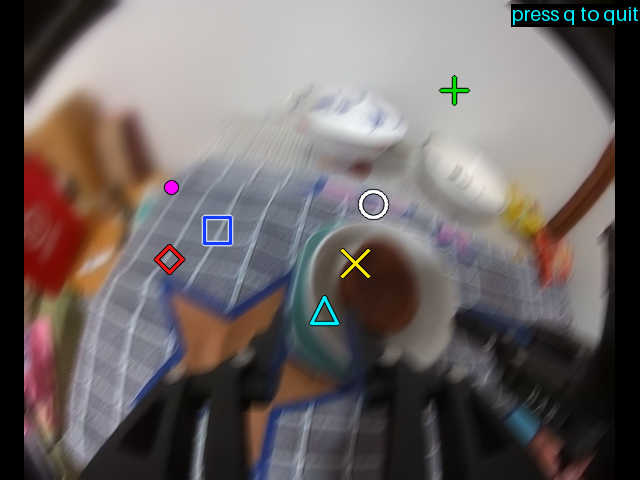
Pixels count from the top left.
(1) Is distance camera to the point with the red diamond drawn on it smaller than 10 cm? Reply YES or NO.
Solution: NO
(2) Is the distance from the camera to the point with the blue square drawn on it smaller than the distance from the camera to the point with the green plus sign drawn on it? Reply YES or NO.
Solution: YES
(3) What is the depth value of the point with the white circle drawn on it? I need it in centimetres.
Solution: About 27.8 cm.
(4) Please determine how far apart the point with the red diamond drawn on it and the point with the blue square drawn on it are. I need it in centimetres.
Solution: The distance is about 6.1 cm.
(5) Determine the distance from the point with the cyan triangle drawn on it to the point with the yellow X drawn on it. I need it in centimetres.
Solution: Best guess: 3.8 cm.
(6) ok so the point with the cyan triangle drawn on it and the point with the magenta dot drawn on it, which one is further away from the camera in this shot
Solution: It's the point with the magenta dot drawn on it.
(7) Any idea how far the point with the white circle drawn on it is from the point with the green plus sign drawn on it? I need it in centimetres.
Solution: Best guess: 30.9 cm.
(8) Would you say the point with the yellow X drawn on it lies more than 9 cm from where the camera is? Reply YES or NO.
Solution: YES
